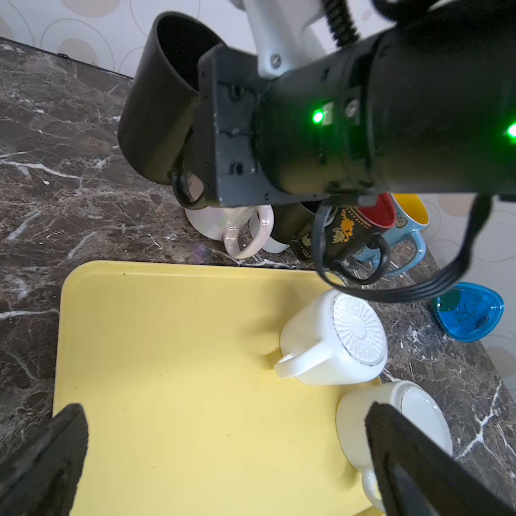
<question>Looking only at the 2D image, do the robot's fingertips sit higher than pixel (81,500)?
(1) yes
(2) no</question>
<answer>1</answer>
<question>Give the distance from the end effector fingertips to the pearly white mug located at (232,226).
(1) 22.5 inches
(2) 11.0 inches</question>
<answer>2</answer>
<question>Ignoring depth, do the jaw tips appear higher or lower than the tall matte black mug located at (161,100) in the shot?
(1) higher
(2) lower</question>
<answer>2</answer>
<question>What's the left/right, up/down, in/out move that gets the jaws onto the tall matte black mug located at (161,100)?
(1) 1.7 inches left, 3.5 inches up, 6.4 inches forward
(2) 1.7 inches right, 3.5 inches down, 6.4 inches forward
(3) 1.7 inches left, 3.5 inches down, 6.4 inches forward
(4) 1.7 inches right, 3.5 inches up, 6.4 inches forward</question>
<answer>1</answer>
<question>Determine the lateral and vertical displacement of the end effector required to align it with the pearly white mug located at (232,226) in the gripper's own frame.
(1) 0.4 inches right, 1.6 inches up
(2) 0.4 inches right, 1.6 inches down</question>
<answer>2</answer>
